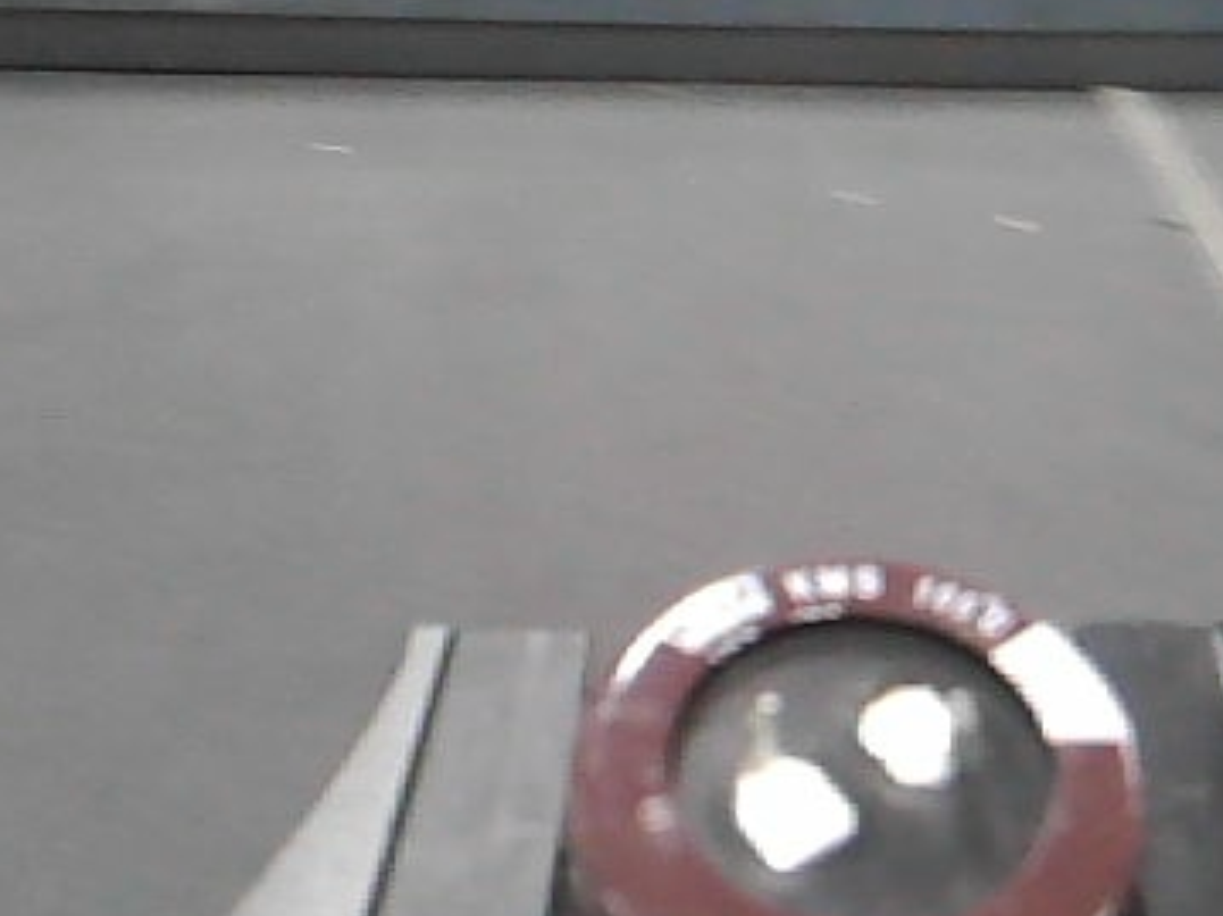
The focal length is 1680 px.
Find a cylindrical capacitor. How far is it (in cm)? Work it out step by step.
Pixel: (856, 822)
Opposite edges: (570, 861), (1136, 861)
Size in pixels = 1136 − 570 = 566 px
Real size ≈ 2.9 cm
Depth = focal length × real size ÷ size in pixels = 1680 × 2.9 ÷ 566 = 8.6 cm
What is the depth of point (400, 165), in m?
0.968
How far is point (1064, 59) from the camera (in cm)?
110.2
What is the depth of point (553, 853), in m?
0.089
